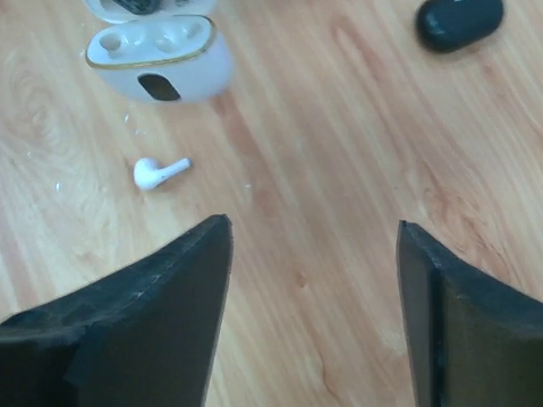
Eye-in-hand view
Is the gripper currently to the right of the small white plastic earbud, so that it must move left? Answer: yes
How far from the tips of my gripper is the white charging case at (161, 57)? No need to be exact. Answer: 0.09 metres
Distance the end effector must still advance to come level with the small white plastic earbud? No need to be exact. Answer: 0.09 metres
